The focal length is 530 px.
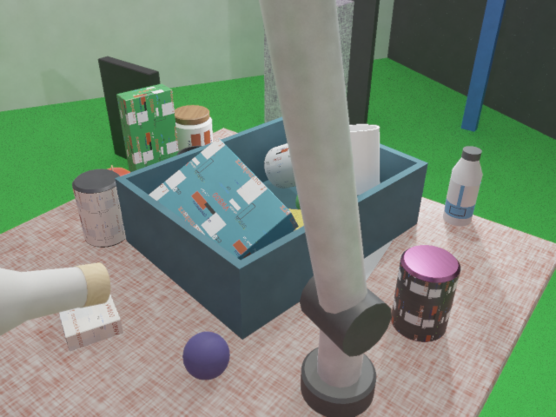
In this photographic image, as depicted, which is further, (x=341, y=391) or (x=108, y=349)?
(x=108, y=349)

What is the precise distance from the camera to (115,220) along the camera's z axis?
84.6cm

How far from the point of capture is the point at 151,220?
2.534 feet

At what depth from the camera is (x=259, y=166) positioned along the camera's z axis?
1.017m

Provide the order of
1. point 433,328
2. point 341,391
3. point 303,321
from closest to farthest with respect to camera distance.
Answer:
point 341,391 → point 433,328 → point 303,321

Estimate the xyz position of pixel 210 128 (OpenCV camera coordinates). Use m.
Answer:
(-0.139, -0.166, 1.096)

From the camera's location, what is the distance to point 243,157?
978mm

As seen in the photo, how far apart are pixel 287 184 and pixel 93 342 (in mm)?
428

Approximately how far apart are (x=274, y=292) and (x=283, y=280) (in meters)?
0.021

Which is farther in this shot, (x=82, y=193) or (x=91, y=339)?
(x=82, y=193)

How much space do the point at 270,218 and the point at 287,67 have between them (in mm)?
406

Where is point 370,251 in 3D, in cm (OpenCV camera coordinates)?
(14.8, 6.9, 84.9)

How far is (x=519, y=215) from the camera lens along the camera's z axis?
8.625 feet

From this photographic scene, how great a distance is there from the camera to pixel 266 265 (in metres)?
0.668

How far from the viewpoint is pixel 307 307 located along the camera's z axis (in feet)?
1.844

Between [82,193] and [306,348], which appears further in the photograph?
[82,193]

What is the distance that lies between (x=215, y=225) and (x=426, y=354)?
0.339 m

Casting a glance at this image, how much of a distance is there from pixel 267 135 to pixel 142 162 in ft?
0.796

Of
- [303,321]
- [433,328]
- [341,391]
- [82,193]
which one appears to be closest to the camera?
[341,391]

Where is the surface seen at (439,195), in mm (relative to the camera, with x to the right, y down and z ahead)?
(848, -66, 2786)

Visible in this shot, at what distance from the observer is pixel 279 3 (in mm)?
335

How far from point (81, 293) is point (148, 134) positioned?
2.192ft

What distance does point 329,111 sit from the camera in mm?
385
